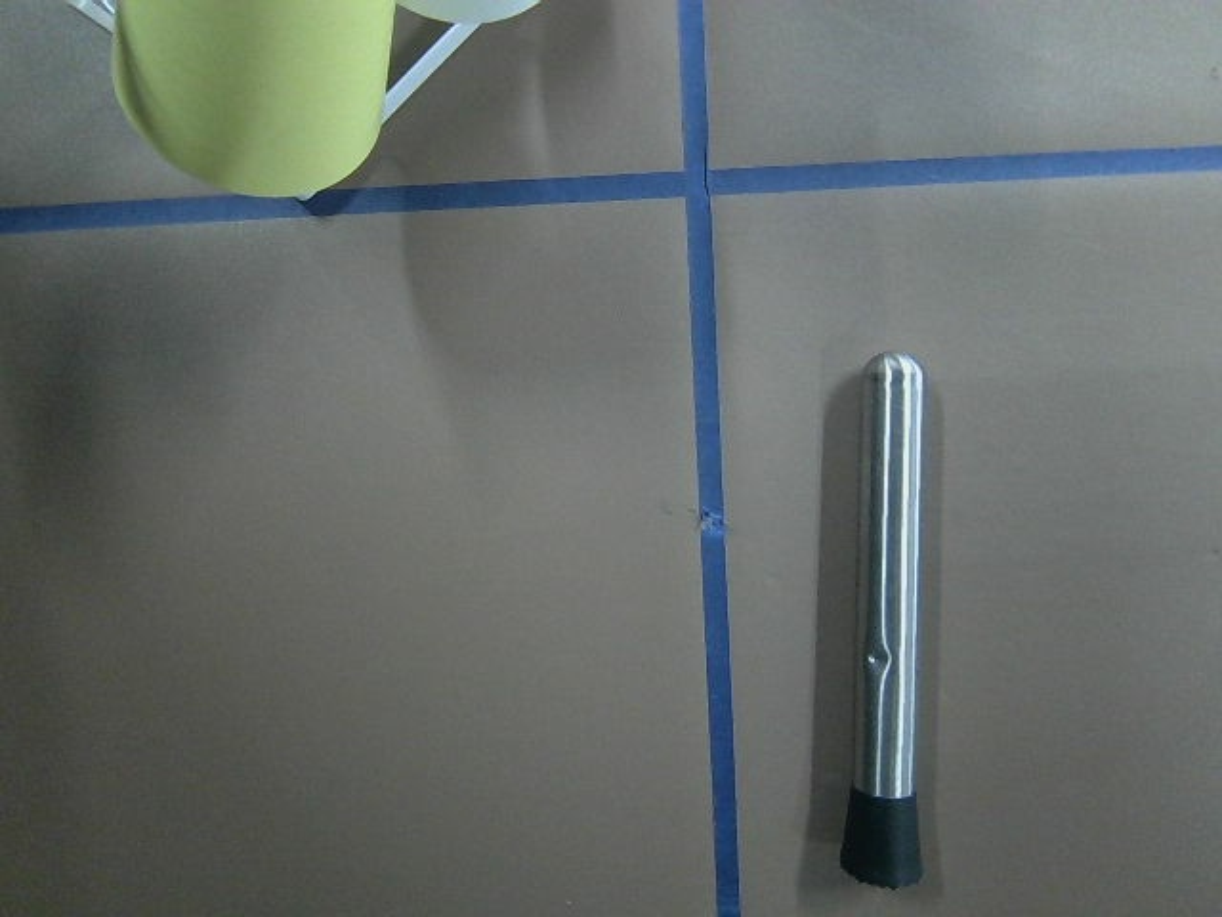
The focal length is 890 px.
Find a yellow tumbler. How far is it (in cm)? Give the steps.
Location: (256, 94)
Opposite edges: (119, 98), (382, 98)
Apparent size = 382 - 119 = 263 px
Physical size: about 7.0 cm
Depth = focal length * physical size / apparent size = 890 * 7.0 / 263 = 23.7 cm
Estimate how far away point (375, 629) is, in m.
0.361
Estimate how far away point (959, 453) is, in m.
0.358
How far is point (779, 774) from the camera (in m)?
0.370
